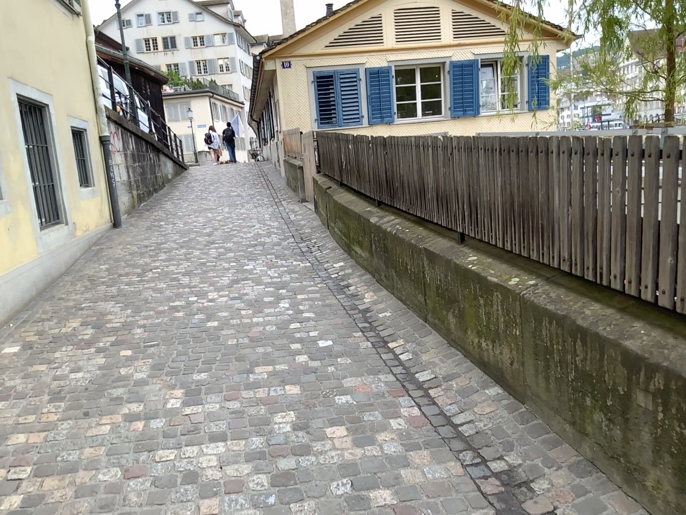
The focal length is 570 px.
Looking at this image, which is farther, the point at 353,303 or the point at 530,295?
the point at 353,303

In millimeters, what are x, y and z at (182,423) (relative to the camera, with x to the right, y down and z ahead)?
(-765, 820, 2816)

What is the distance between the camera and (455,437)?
103 inches

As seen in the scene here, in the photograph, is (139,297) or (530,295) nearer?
(530,295)

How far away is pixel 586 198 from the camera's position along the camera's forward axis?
2291 mm

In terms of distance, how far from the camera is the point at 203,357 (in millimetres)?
3611

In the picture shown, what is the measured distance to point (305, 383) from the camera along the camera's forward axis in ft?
10.5

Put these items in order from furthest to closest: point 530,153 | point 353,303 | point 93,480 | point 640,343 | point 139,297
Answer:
point 139,297 → point 353,303 → point 530,153 → point 93,480 → point 640,343

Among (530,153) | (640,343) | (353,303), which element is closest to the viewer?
(640,343)

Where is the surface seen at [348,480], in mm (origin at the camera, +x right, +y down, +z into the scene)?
(46, 912, 2340)

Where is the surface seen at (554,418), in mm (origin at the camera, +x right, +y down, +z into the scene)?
(960, 708, 2514)

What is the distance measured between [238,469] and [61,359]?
6.04 feet

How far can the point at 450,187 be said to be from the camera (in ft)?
11.7

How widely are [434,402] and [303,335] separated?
1251mm

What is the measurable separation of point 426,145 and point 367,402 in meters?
1.84

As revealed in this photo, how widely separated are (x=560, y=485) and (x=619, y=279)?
827mm

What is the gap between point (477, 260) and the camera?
3133 millimetres

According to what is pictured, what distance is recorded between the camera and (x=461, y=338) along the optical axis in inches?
132

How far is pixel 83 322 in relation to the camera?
435 centimetres

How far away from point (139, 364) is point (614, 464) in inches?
104

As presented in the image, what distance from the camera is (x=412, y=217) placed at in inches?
169

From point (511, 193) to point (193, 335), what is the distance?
236 centimetres

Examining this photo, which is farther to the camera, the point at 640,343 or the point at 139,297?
the point at 139,297
